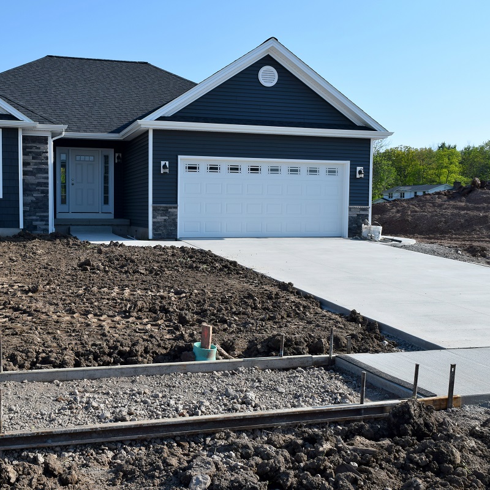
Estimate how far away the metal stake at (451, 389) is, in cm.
424.2
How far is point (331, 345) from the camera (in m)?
5.25
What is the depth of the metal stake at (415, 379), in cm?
424.6
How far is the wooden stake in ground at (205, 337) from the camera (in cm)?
515.2
